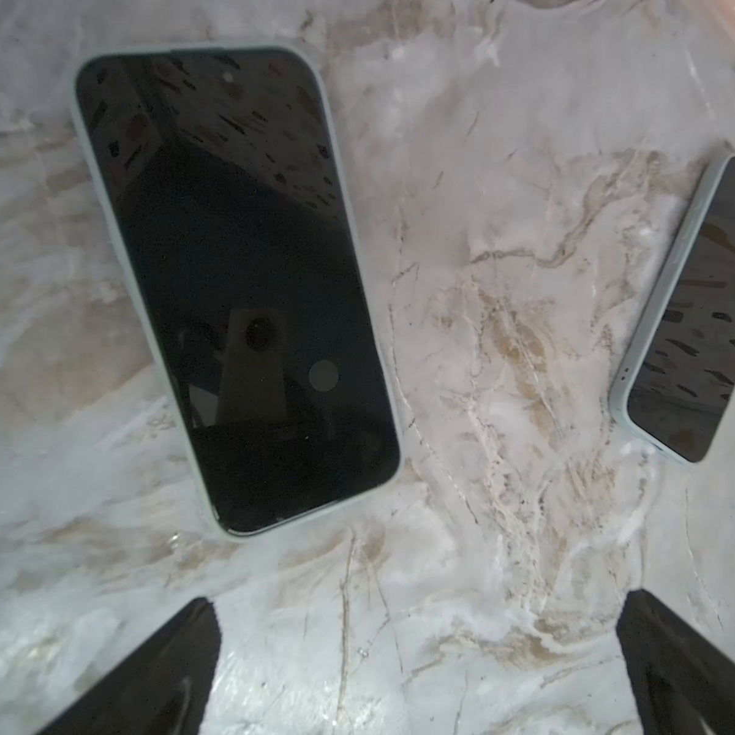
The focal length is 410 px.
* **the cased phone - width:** 71 mm
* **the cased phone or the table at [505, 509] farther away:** the table
